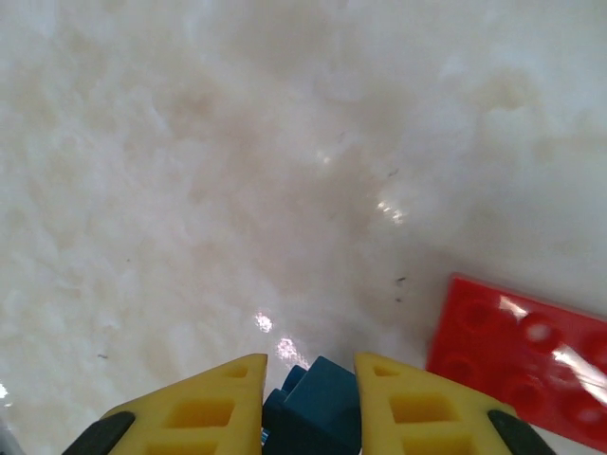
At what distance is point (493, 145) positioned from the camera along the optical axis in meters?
0.117

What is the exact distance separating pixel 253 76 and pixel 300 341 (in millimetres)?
104

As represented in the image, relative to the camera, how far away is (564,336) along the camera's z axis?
0.095m

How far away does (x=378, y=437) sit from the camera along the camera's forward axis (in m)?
0.059

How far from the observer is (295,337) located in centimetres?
13.9

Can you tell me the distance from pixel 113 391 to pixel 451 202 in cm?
16.5

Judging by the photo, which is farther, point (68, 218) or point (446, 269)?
point (68, 218)

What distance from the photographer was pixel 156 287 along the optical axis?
6.33 inches

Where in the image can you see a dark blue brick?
[317,403]

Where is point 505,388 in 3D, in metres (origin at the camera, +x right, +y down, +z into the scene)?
(0.054, 0.042, 0.098)

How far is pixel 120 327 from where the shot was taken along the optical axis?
167 millimetres

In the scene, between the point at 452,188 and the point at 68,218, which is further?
the point at 68,218

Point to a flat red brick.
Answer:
[522,351]

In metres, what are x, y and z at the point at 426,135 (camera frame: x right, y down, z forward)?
(0.041, -0.032, 0.124)

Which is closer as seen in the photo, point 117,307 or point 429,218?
point 429,218

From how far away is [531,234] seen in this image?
0.114m

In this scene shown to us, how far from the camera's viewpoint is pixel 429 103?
4.87 inches

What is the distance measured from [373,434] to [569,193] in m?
0.095

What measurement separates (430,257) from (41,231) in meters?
0.184
